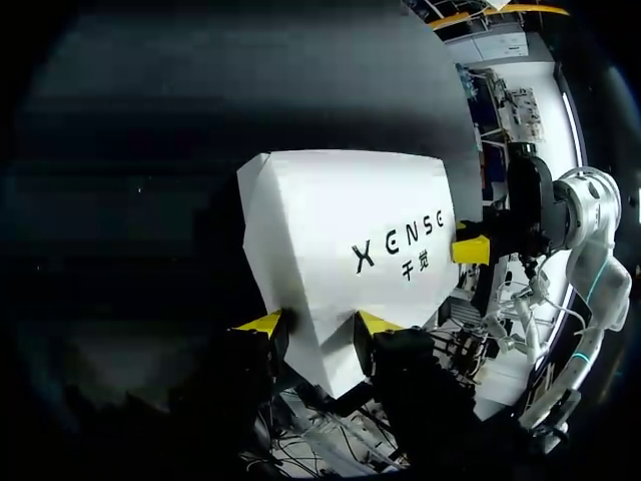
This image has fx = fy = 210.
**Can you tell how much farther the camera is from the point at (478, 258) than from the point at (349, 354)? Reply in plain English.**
The difference in camera distance, the point at (478, 258) minus the point at (349, 354), is 5.3 centimetres.

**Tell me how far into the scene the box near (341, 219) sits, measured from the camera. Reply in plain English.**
In camera coordinates, the box near (341, 219) has a depth of 10.8 centimetres.

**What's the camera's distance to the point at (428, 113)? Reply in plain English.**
The camera is separated from the point at (428, 113) by 25.7 centimetres.

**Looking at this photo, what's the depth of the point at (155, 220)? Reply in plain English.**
Along the camera's viewing axis, the point at (155, 220) is 8.8 centimetres out.

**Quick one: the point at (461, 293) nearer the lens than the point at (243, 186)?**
No

